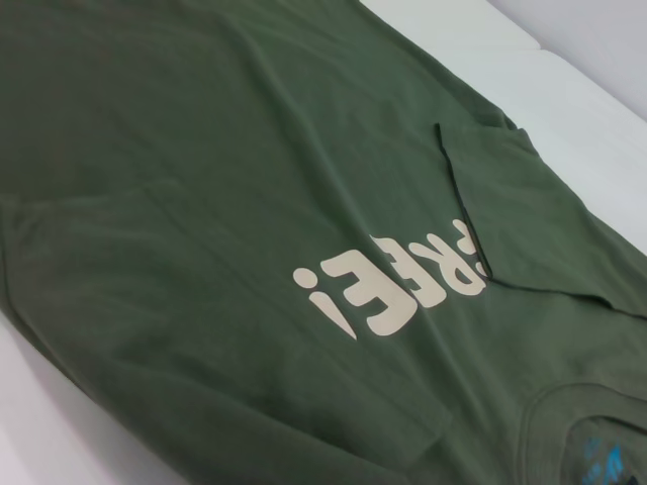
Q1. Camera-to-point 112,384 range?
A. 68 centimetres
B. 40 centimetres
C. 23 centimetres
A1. C

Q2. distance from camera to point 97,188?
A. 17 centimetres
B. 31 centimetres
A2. B

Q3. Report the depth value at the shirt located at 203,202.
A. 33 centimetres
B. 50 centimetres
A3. A

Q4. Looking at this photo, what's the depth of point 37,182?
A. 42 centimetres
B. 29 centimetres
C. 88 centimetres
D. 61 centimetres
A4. B

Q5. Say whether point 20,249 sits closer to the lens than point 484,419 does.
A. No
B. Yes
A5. B

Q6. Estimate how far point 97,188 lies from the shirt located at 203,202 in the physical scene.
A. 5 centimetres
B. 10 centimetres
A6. A

